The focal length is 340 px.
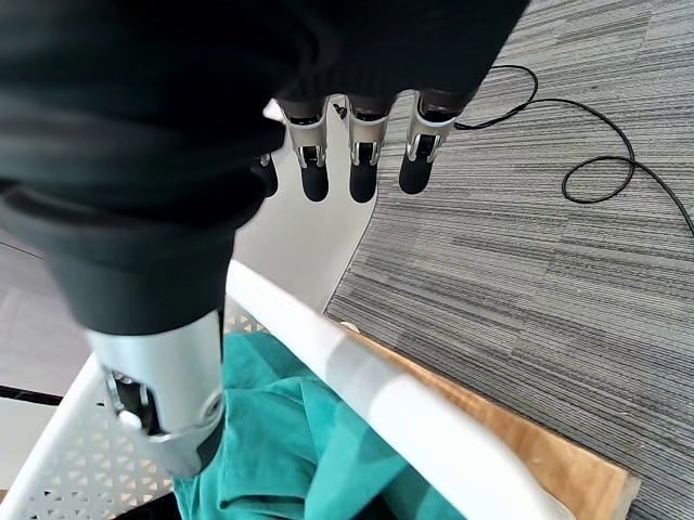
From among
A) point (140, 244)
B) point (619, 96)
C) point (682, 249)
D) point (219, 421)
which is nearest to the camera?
point (140, 244)

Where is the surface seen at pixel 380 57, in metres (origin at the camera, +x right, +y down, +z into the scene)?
(0.010, -0.044, 0.069)

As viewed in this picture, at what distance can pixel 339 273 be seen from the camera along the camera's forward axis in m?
0.828

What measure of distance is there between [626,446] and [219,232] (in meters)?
0.546

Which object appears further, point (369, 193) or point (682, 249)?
point (682, 249)

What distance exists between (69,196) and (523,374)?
1.871 feet

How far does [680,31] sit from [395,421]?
2.868 feet

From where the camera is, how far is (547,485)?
0.581 ft

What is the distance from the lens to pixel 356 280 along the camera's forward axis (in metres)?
0.783

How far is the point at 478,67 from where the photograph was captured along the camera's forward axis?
0.077m

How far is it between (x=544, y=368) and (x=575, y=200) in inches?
11.12

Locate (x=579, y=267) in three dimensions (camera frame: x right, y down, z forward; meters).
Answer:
(0.373, -0.014, 0.515)

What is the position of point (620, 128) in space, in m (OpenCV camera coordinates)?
(0.479, -0.245, 0.564)

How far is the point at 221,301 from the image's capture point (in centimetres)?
6.5

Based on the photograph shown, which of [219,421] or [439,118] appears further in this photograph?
[439,118]

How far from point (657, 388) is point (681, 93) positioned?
0.468 m

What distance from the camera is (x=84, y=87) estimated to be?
4.3 cm

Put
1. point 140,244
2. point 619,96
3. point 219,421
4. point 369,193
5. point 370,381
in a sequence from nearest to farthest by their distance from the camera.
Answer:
point 140,244 → point 219,421 → point 370,381 → point 369,193 → point 619,96

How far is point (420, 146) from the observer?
0.152 m

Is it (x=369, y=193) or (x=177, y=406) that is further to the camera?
(x=369, y=193)

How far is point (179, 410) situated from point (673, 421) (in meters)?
0.547

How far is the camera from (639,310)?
17.74 inches

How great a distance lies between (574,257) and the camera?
526 millimetres
